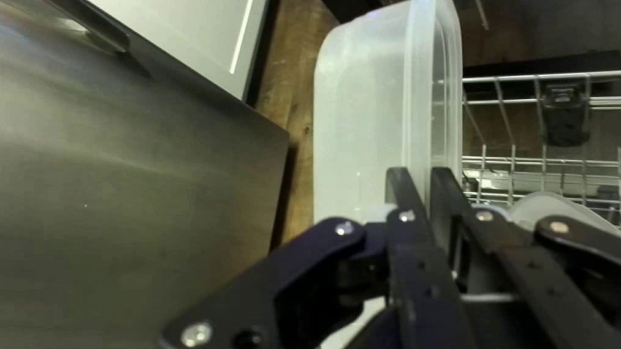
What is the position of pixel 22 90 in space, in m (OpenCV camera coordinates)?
(-0.480, -0.142, 0.782)

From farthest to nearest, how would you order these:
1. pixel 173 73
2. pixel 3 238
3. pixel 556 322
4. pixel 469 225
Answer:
pixel 173 73 → pixel 3 238 → pixel 469 225 → pixel 556 322

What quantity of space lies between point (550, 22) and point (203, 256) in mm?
1163

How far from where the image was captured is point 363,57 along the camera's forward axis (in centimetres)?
18.2

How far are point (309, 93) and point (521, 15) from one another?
70.4cm

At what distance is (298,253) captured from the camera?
113 millimetres

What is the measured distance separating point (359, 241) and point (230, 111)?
110.5cm

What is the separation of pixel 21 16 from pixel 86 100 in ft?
0.555

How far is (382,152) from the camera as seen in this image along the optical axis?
178 millimetres

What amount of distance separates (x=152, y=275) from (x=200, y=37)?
69.1cm

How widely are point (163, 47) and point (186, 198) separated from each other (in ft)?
1.407

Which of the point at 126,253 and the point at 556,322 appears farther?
the point at 126,253

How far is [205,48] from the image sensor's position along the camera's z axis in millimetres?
1342

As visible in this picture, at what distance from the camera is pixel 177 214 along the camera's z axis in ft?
3.472

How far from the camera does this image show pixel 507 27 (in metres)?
1.310

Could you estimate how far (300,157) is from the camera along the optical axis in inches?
56.28

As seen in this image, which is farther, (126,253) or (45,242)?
(126,253)

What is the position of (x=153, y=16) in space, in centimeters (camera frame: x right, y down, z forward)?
(-40.1, -40.8, 117.0)

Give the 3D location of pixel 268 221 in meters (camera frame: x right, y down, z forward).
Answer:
(-0.123, 0.139, 1.339)

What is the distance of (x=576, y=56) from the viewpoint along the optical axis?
1.129 metres

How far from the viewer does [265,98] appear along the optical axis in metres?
1.584

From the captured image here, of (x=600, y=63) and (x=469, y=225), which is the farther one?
(x=600, y=63)

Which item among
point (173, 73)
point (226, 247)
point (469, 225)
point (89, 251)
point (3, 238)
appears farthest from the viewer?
point (226, 247)
